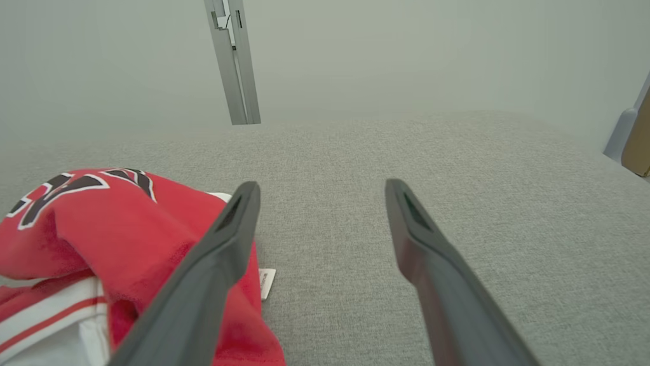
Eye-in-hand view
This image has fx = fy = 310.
distance camera to the garment near <95, 223> (cm)	13.7
z offset the spot at <433, 126> from the spot at <416, 239> (cm)	36.3
the garment near <95, 223> → the spot at <416, 239> length (cm)	13.8
the spot at <517, 90> range from camera (cm)	76.1
